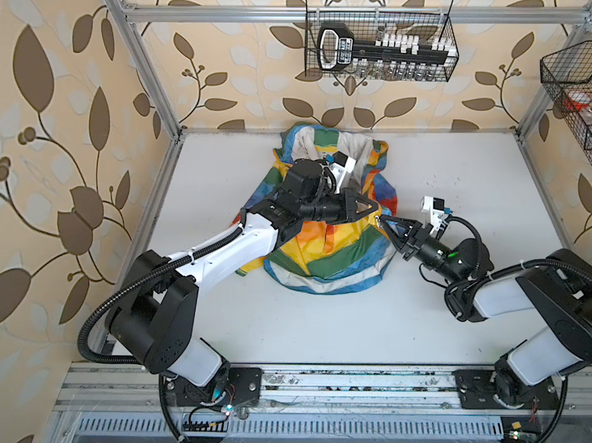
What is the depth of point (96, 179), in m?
0.866
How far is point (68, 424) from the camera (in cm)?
71.7
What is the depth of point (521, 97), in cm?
115.6
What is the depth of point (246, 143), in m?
1.198
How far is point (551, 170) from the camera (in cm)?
114.2
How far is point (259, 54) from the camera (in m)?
1.036
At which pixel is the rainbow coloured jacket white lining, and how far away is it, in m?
(354, 256), 0.924 m
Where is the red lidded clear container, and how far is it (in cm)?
(579, 100), 81.9 cm
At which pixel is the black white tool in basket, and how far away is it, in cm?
(337, 47), 84.4 cm
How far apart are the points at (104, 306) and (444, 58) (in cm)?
79.7
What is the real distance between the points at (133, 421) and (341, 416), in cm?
41.2
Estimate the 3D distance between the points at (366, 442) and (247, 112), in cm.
93.5
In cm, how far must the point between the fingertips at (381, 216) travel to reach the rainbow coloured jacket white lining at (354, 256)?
18.3
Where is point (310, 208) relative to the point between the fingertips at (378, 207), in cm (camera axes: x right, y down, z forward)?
-14.0, -0.9, -9.0
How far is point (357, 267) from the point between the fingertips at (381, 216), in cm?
18.5
